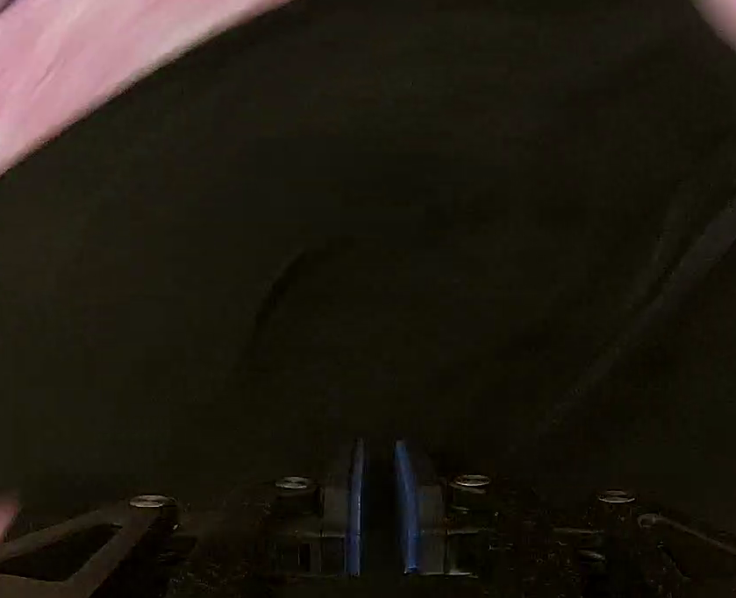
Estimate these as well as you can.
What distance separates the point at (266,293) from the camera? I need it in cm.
22.3 centimetres
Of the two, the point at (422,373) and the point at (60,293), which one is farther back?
the point at (60,293)
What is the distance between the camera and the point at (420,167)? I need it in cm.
22.0 centimetres
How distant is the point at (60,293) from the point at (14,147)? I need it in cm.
16.7 centimetres
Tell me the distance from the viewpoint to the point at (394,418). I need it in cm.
18.7 centimetres
